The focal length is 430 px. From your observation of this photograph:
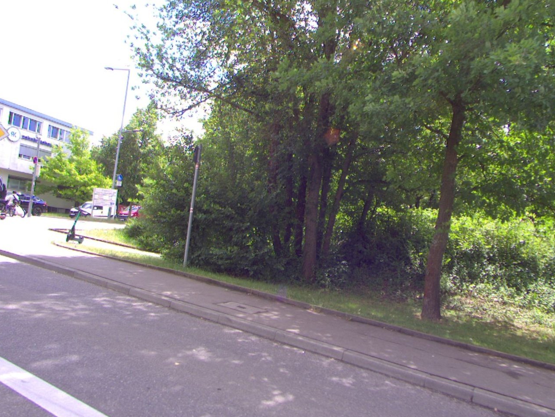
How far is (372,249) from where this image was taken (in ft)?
45.1

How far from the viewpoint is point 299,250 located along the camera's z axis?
12.9 meters

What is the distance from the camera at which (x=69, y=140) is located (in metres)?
51.8

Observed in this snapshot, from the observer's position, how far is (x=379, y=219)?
14.3m

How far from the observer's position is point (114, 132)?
3101cm

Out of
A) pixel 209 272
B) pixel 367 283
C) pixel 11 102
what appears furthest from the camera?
pixel 11 102

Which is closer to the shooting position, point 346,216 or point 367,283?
point 367,283

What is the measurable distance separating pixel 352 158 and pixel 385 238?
357 cm

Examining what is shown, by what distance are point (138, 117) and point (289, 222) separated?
74.3 ft

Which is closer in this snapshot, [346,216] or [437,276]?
[437,276]

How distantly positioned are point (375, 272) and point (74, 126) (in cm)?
4682

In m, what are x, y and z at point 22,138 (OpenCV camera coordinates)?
(-27.42, -7.22, 47.43)

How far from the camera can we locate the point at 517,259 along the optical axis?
11.9 m

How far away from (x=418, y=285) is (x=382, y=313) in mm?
4183

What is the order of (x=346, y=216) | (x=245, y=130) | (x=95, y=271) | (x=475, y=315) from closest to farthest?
(x=95, y=271) → (x=475, y=315) → (x=245, y=130) → (x=346, y=216)

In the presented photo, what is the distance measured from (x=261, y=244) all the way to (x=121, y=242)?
13.6 meters

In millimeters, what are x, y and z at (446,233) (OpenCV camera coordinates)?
(3419, 484, 8586)

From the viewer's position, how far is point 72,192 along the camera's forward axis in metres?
47.7

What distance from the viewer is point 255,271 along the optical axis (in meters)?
10.9

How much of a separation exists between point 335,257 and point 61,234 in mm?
13673

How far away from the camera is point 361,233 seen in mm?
14115

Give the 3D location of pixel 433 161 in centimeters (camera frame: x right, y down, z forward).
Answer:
(387, -113, 1059)

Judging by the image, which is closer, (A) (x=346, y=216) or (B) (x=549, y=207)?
(B) (x=549, y=207)
